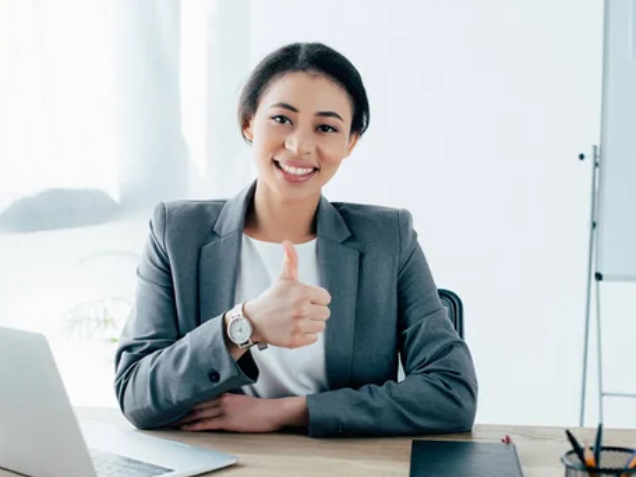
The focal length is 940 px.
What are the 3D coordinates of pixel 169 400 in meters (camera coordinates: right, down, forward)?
(-0.25, 0.27, 1.56)

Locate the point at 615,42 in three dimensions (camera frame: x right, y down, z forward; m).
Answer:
(0.88, -0.58, 2.81)

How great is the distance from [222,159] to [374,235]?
161cm

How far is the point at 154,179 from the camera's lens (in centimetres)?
345

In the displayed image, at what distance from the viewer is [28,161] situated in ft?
11.5

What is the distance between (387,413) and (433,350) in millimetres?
228

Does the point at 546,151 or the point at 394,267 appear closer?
the point at 394,267

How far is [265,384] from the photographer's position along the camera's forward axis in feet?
6.01

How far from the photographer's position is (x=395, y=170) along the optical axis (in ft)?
11.2

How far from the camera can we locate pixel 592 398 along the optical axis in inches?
133

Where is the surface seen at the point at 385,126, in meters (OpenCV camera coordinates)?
(0.24, -0.41, 3.41)

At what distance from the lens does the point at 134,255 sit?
3.49m

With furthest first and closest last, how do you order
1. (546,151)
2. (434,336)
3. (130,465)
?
(546,151)
(434,336)
(130,465)

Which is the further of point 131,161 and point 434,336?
point 131,161

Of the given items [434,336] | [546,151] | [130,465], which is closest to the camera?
[130,465]

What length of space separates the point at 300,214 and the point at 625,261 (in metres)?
1.34

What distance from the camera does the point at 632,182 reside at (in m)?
2.82

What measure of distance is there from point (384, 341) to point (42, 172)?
2.09m

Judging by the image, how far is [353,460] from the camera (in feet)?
4.57

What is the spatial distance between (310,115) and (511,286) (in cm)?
176

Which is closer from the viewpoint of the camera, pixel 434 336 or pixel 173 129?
pixel 434 336

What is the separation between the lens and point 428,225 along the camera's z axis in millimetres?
3406

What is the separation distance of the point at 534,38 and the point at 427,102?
43 centimetres
